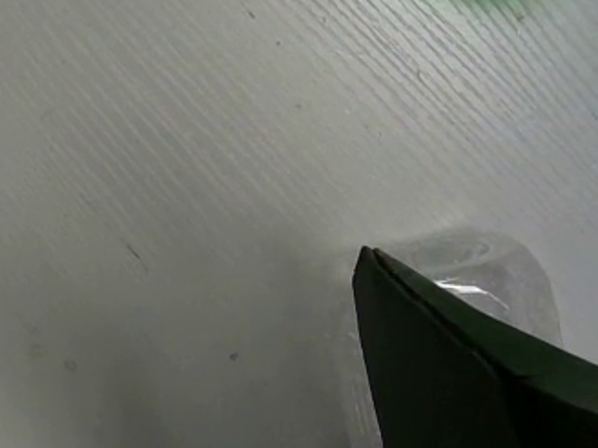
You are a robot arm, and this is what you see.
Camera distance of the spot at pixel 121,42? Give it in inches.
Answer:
9.9
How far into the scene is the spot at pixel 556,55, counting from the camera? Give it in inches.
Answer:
9.7
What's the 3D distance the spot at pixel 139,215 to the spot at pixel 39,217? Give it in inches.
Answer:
1.6
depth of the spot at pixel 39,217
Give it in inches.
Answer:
10.3
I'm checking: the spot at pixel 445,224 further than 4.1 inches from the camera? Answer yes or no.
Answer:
Yes.
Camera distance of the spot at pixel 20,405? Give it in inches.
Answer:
10.7
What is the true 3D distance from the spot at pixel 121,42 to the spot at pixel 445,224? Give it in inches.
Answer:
5.2
